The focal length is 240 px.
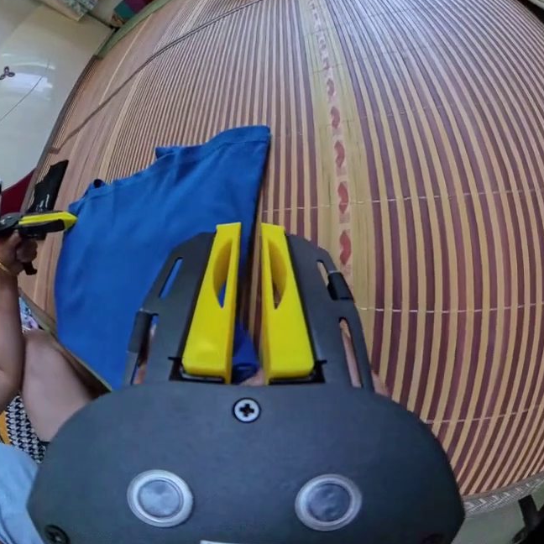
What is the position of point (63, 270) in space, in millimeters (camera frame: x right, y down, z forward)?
(-576, 24, 494)

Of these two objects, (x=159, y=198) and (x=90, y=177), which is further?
(x=90, y=177)

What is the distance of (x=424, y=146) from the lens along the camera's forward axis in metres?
0.19

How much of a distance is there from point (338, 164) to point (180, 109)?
1.169ft

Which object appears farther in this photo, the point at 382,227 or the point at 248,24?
the point at 248,24

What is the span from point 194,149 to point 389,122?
270 mm

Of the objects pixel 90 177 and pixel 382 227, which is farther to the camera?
pixel 90 177

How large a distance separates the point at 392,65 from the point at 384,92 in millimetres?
51

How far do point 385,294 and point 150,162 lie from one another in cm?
45.1

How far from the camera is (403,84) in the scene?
0.19 metres

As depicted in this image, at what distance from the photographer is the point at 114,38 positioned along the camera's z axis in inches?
38.56

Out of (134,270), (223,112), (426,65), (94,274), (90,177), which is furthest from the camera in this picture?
(90,177)

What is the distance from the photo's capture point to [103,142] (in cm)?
51.6

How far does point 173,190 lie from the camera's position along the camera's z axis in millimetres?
326

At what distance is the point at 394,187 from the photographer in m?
0.20

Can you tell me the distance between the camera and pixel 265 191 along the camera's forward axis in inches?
10.72

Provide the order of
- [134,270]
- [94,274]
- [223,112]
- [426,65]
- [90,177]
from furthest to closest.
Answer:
1. [90,177]
2. [94,274]
3. [134,270]
4. [223,112]
5. [426,65]

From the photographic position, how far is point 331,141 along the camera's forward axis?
9.22 inches

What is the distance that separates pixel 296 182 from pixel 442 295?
18.8 cm

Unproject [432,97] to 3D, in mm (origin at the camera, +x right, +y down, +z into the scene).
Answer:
(185, -177, 178)

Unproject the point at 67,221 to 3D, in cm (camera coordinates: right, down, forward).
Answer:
(-56.0, -11.6, 47.9)

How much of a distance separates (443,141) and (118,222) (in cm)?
52.5

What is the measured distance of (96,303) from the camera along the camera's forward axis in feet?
1.36
